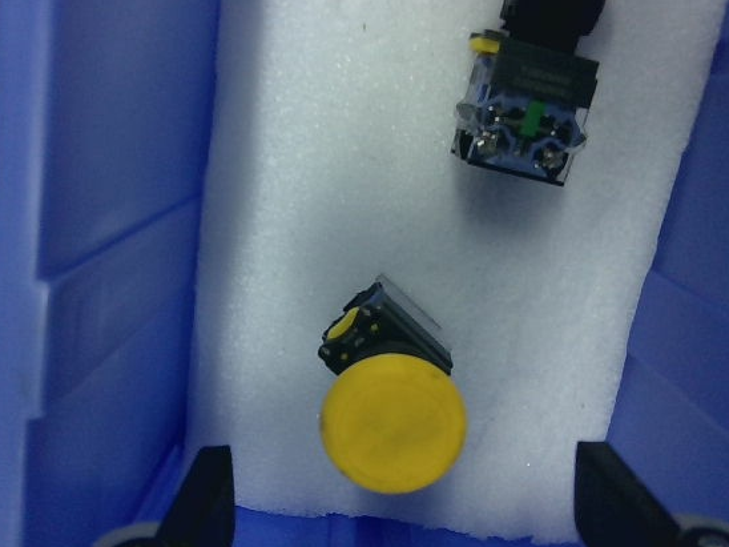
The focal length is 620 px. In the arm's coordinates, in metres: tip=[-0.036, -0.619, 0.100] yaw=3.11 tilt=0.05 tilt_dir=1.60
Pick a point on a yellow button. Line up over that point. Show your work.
Yellow button: pixel (394, 414)
Going straight down, the gripper lands at: (399, 463)
Gap right in the picture ≈ -0.001 m
Gap up in the picture ≈ 0.014 m
Picture right, in the arm's axes = (cos(yaw), sin(yaw)) = (cos(3.11), sin(3.11)) = (-1.000, 0.032)
Picture up, in the arm's axes = (-sin(yaw), cos(yaw)) = (-0.032, -1.000)
Move = gap right × picture right + gap up × picture up = -0.001 × (-1.000, 0.032) + 0.014 × (-0.032, -1.000) = (0.001, -0.014) m
New position = tip + move = (-0.036, -0.619) + (0.001, -0.014) = (-0.035, -0.633) m
Length of the move = √(0.001² + (-0.014)²) = 0.014 m
Lined up before moving (within 0.02 m)? 0.014 < 0.02, so yes
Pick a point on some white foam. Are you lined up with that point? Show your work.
White foam: pixel (338, 188)
Going straight down, the gripper lands at: (399, 463)
Gap right in the picture ≈ -0.016 m
Gap up in the picture ≈ 0.068 m
Picture right, in the arm's axes = (cos(yaw), sin(yaw)) = (cos(3.11), sin(3.11)) = (-1.000, 0.032)
Picture up, in the arm's axes = (-sin(yaw), cos(yaw)) = (-0.032, -1.000)
Move = gap right × picture right + gap up × picture up = -0.016 × (-1.000, 0.032) + 0.068 × (-0.032, -1.000) = (0.014, -0.069) m
New position = tip + move = (-0.036, -0.619) + (0.014, -0.069) = (-0.022, -0.688) m
Length of the move = √(0.014² + (-0.069)²) = 0.070 m
Lined up (within 0.02 m)? 0.070 ≥ 0.02, so no
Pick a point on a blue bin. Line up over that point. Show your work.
Blue bin: pixel (107, 8)
Going straight down, the gripper lands at: (399, 463)
Gap right in the picture ≈ -0.064 m
Gap up in the picture ≈ 0.114 m
Picture right, in the arm's axes = (cos(yaw), sin(yaw)) = (cos(3.11), sin(3.11)) = (-1.000, 0.032)
Picture up, in the arm's axes = (-sin(yaw), cos(yaw)) = (-0.032, -1.000)
Move = gap right × picture right + gap up × picture up = -0.064 × (-1.000, 0.032) + 0.114 × (-0.032, -1.000) = (0.060, -0.116) m
New position = tip + move = (-0.036, -0.619) + (0.060, -0.116) = (0.024, -0.735) m
Length of the move = √(0.060² + (-0.116)²) = 0.131 m
Lined up before moving (within 0.02 m)? 0.131 ≥ 0.02, so no
